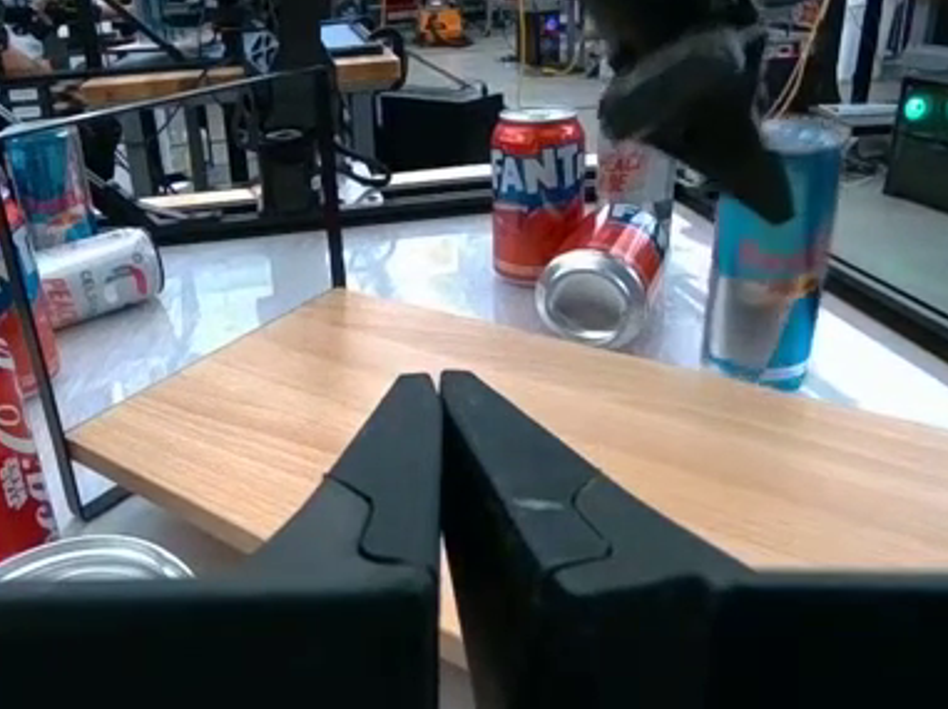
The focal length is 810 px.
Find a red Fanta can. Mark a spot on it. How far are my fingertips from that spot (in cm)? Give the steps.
Where the fingertips would meet: pixel (439, 422), depth ≈ 10.9 cm
Red Fanta can: pixel (541, 143), depth ≈ 56.0 cm
Forward = object depth − fingertip depth = 56.0 − 10.9 = 45.1 cm
Right of the fingertips ≈ 11.5 cm
Down from the fingertips ≈ -11.7 cm
Total distance = √(forward² + right² + down²) = √(45.1² + 11.5² + (-11.7)²) = 48.0 cm
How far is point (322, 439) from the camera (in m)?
0.343
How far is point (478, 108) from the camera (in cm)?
240.2
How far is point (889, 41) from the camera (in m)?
3.561
